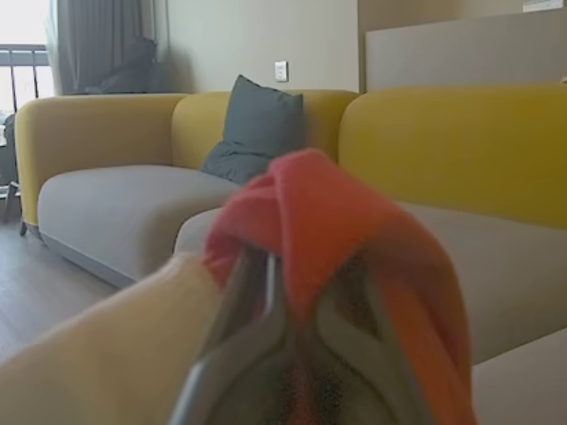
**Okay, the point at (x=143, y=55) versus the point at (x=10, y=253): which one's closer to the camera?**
The point at (x=10, y=253).

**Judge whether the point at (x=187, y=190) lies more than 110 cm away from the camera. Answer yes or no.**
Yes.

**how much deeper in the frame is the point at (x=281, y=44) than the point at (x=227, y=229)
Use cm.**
275 cm.

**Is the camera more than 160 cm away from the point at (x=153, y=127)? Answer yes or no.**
Yes.

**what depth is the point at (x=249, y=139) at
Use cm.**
227 cm.

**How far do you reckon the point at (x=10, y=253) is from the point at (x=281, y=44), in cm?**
143 cm.

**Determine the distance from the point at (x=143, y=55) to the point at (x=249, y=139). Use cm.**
165 cm.

